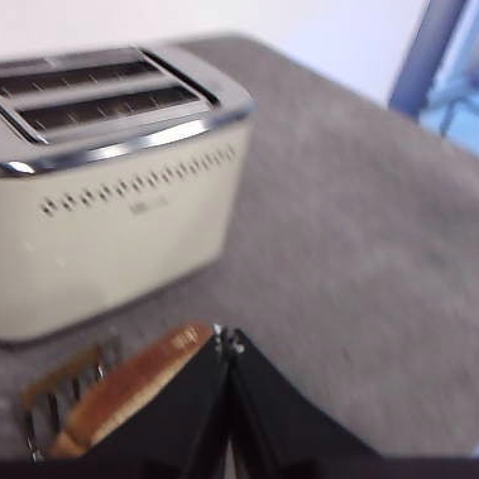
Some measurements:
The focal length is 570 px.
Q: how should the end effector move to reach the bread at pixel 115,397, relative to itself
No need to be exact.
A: 6 centimetres to the left, 11 centimetres down and 12 centimetres forward, relative to the hand.
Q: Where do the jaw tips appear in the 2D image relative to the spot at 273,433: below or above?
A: In the 2D image, the jaw tips are above the spot at 273,433.
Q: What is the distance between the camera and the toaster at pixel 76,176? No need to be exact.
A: Its depth is about 37 centimetres.
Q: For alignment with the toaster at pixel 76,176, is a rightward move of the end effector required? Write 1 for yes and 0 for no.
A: 0
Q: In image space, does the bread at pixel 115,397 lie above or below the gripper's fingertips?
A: The bread at pixel 115,397 appears below the gripper's fingertips in the photo.
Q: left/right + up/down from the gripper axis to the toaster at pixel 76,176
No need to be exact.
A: To line the gripper up with the toaster at pixel 76,176 in its own frame, it should move 10 centimetres to the left and 2 centimetres down.
